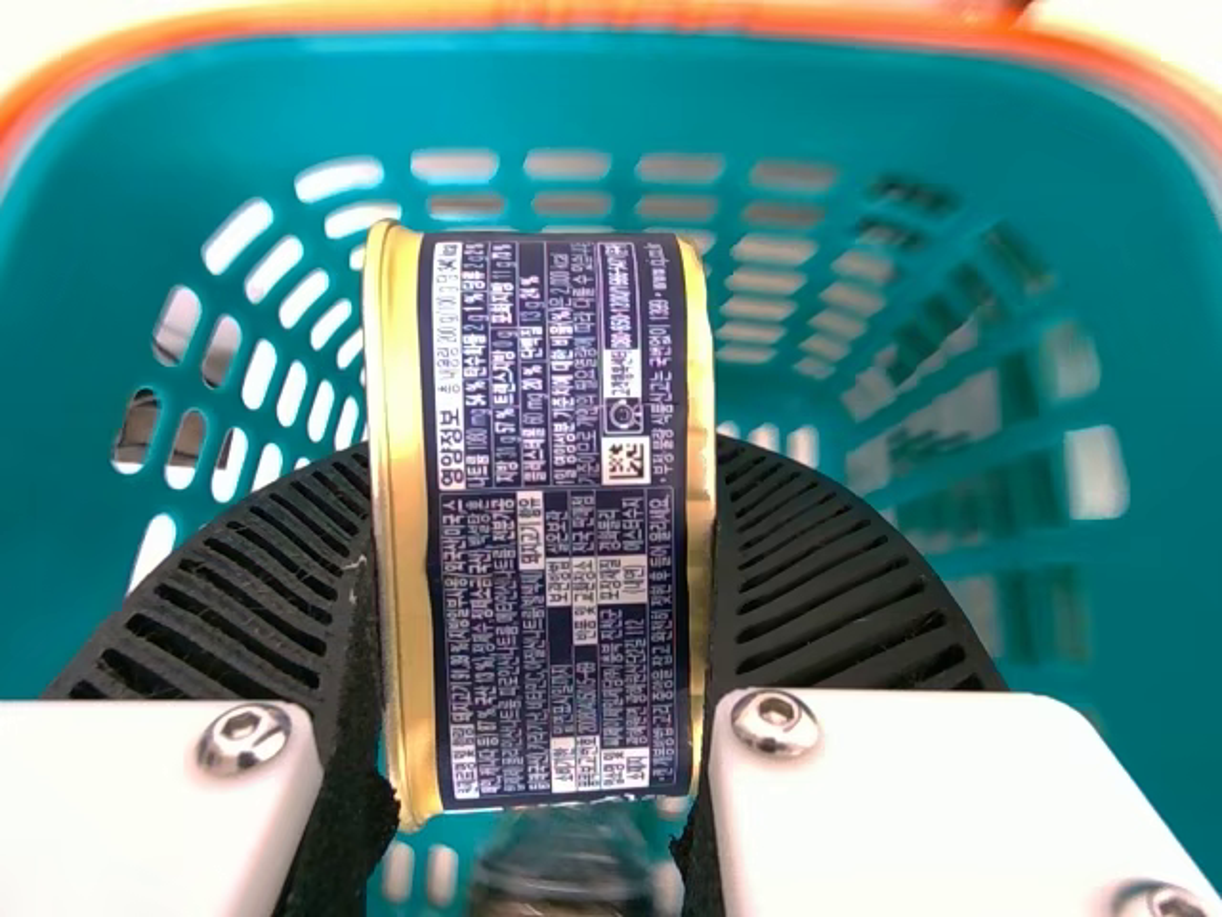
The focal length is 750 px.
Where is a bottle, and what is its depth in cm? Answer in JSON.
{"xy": [560, 868], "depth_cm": 24.3}
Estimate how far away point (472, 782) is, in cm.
10.9
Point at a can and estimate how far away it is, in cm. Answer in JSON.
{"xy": [556, 497], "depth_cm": 10.6}
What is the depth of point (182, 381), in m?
0.20
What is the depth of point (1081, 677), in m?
0.18
